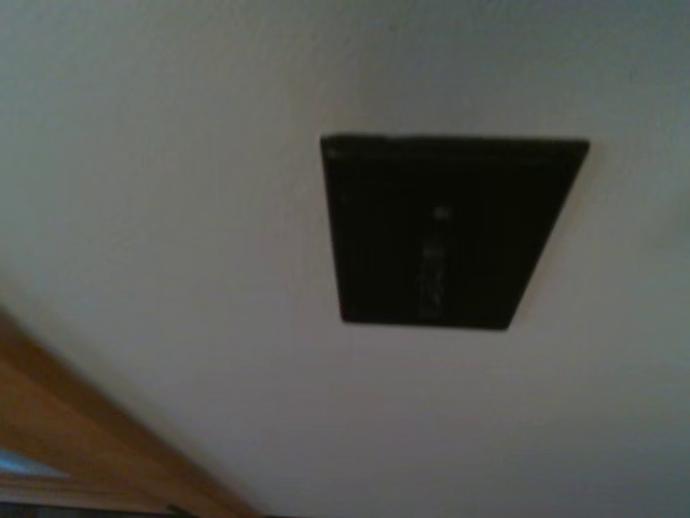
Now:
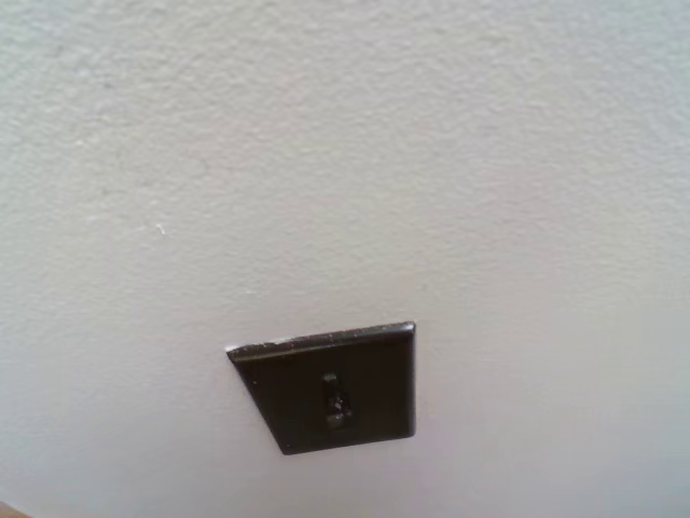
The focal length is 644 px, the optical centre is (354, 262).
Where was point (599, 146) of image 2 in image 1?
out of view
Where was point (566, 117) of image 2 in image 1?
out of view
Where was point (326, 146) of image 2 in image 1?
out of view
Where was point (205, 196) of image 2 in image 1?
out of view
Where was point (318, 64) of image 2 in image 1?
out of view
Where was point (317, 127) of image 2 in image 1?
out of view
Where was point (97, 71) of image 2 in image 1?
out of view
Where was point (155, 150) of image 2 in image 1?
out of view
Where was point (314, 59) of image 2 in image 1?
out of view
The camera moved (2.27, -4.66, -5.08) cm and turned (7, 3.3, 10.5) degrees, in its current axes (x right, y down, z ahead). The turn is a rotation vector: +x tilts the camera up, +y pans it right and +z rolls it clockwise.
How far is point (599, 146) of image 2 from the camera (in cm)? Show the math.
Same point in image 1: out of view, so can't triangulate
Depth ≈ 17.3 cm
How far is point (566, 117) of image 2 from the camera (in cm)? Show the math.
Same point in image 1: out of view, so can't triangulate
Depth ≈ 16.6 cm
